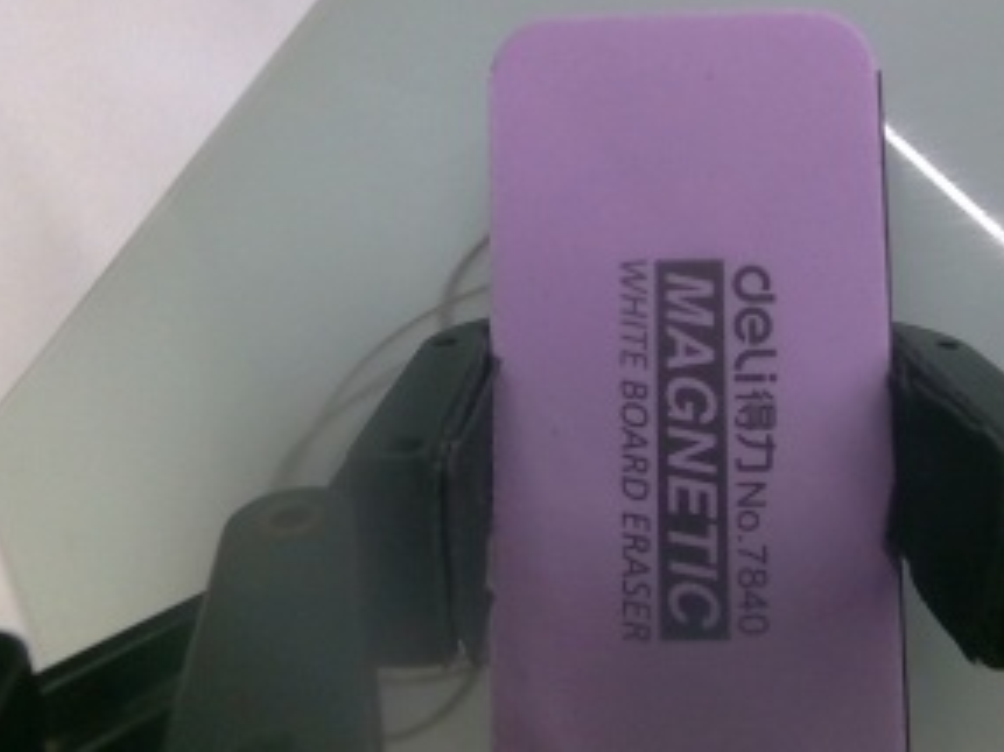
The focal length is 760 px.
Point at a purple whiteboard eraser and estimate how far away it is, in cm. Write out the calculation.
Pixel: (697, 613)
Edge pixels: (498, 382), (886, 382)
Size in pixels = 886 - 498 = 388 px
Physical size ≈ 4.2 cm
Distance from the camera = focal length * physical size / size in pixels = 760 * 4.2 / 388 = 8.2 cm
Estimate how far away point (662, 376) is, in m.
0.081
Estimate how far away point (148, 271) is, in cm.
18.9
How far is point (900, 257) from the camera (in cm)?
13.5
